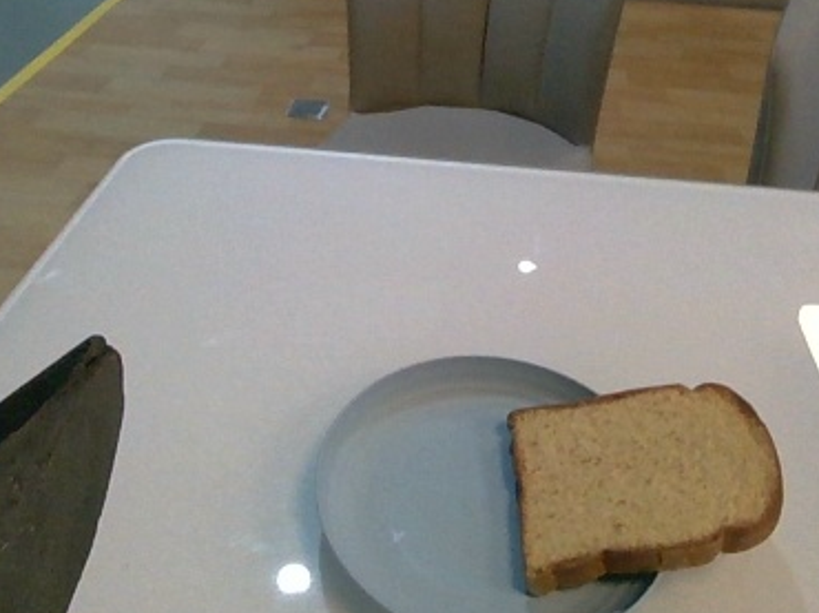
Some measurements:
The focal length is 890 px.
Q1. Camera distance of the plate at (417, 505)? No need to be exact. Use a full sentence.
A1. The z-distance from the camera to the plate at (417, 505) is 50 cm.

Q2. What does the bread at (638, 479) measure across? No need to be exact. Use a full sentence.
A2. Width-wise, the bread at (638, 479) comes in at 14 cm.

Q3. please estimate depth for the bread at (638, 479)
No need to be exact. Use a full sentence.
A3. From the look of it, the bread at (638, 479) is 48 cm from the camera.

